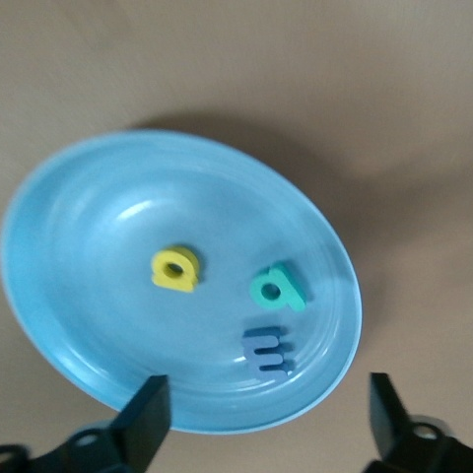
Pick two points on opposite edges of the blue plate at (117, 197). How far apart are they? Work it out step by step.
True size ≈ 19.1 cm
Opposite edges: (4, 221), (358, 339)
Apparent size = √((358 - 4)² + (339 - 221)²) = 373 px
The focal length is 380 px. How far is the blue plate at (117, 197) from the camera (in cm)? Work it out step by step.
Distance from the camera = focal length × true size / apparent size = 380 × 19.1 / 373 = 19.5 cm
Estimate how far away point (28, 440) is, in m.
0.319
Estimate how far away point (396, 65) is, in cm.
16.7
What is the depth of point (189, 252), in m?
0.213
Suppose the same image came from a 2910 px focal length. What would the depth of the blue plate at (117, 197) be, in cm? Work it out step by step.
Distance from the camera = focal length × true size / apparent size = 2910 × 19.1 / 373 = 149.0 cm
